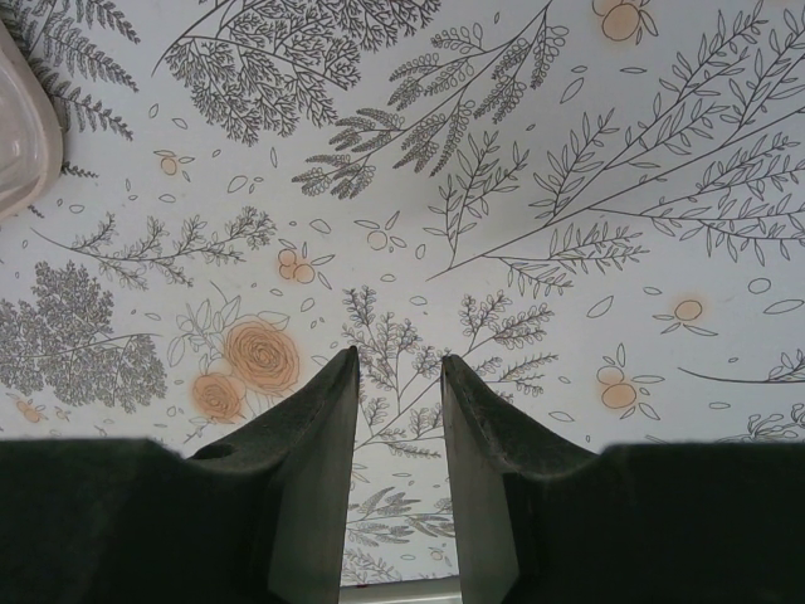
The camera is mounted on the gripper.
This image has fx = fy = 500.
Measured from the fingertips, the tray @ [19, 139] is 0.19 m away.
